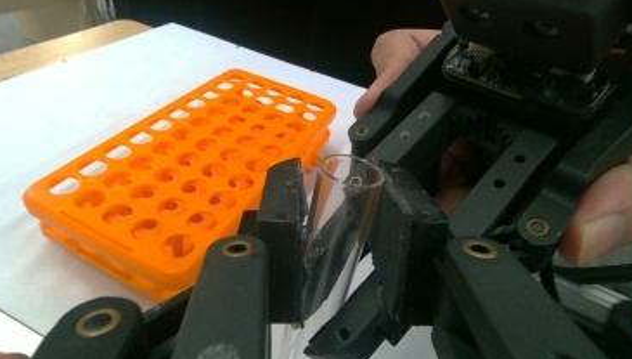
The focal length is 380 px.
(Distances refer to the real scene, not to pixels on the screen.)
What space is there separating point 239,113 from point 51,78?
0.251 meters

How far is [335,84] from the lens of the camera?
1.646ft

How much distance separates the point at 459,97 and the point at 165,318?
111 mm

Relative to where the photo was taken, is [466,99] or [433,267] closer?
[433,267]

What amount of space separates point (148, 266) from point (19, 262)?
0.110 metres

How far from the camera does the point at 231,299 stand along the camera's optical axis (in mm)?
58

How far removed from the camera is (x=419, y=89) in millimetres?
131

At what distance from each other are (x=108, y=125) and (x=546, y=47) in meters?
0.372

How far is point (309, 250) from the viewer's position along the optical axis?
0.277ft

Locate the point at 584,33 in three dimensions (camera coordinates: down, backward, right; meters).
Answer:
(-0.032, -0.085, 0.058)

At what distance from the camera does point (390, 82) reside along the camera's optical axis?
0.138 m

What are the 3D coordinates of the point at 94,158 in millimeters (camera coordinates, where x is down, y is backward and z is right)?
(-14, -252, -154)

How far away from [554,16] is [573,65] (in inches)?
0.79

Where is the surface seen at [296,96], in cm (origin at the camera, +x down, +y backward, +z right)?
(-8.1, -36.9, -1.9)

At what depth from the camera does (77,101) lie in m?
0.383

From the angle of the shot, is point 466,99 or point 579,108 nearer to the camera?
point 579,108

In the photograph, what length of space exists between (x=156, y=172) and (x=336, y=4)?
97.3 centimetres

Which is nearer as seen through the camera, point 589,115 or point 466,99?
point 589,115

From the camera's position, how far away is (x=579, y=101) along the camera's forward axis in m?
0.105

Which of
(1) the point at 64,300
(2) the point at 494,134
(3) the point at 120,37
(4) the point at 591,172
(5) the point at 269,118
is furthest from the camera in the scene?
(3) the point at 120,37

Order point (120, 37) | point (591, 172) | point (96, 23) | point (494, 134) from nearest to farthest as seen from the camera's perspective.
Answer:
point (591, 172), point (494, 134), point (120, 37), point (96, 23)

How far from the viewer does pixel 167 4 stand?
4.258 feet

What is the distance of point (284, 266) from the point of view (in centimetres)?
7.8
